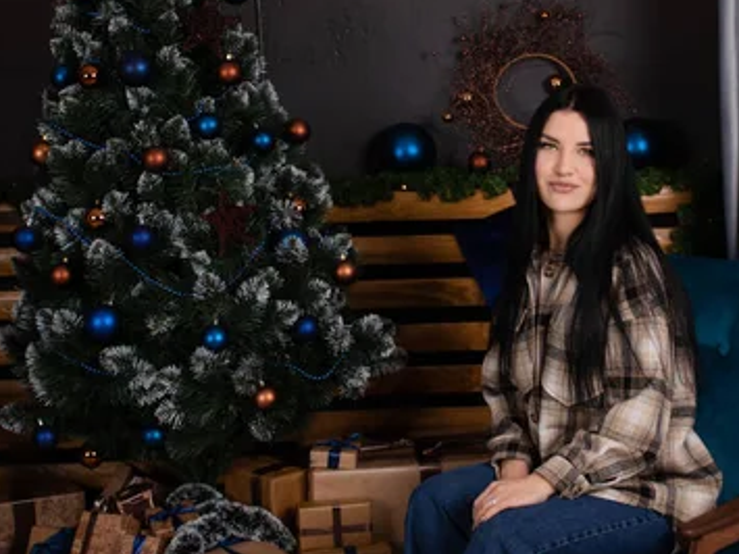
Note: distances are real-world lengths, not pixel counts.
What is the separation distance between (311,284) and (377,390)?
73 cm

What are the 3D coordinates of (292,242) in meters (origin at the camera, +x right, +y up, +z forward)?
(-0.19, 0.09, 3.34)

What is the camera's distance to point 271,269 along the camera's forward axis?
330 centimetres

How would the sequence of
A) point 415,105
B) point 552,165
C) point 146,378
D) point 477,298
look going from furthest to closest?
point 415,105, point 477,298, point 146,378, point 552,165

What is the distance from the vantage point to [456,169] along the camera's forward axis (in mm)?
3971

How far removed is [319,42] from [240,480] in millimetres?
1866

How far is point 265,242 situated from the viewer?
133 inches

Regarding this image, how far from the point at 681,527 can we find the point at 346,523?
1.12m

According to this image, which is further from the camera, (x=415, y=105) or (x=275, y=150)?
(x=415, y=105)

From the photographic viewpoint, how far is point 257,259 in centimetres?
333

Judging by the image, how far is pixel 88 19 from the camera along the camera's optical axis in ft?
11.2

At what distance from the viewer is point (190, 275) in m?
3.28

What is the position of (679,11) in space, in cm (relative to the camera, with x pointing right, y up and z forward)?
(107, 92, 451)

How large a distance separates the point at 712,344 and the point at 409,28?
7.19 feet

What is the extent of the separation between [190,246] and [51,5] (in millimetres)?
1811

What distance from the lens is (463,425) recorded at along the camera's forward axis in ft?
13.1

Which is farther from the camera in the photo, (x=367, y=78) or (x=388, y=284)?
(x=367, y=78)

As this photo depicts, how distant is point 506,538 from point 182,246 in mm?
1266

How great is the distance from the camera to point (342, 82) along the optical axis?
4707 mm

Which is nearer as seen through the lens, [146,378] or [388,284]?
[146,378]

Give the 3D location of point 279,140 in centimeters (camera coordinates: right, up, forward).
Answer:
(-23, 36, 347)

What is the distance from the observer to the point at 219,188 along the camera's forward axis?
3304 millimetres

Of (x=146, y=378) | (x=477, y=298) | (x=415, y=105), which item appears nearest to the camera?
(x=146, y=378)
